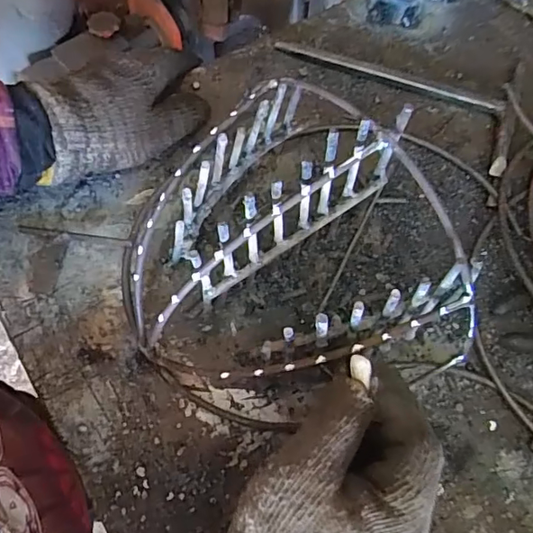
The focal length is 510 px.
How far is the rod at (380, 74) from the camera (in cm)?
45.4
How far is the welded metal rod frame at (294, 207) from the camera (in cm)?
33.0
